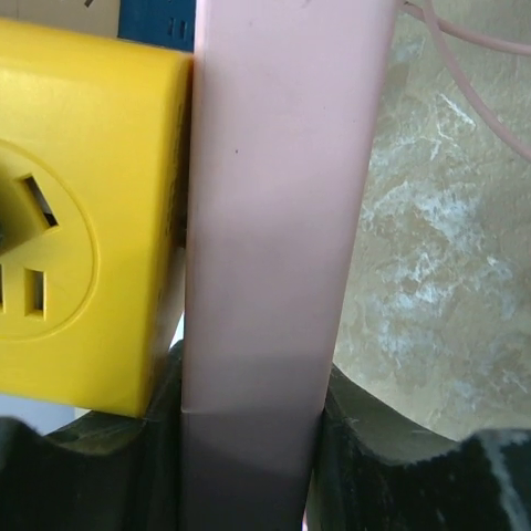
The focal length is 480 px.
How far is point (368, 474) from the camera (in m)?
0.064
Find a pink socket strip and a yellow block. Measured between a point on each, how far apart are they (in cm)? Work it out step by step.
Pink socket strip: pixel (289, 55), depth ≈ 6.6 cm
Yellow block: pixel (51, 104), depth ≈ 6.0 cm
Difference across the image ≈ 3.2 cm
Depth difference = 6.6 - 6.0 = 0.6 cm
Total distance = √(difference across the image² + depth difference²) = √(3.2² + 0.6²) = 3.3 cm
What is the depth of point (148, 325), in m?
0.073
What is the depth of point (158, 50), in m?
0.062
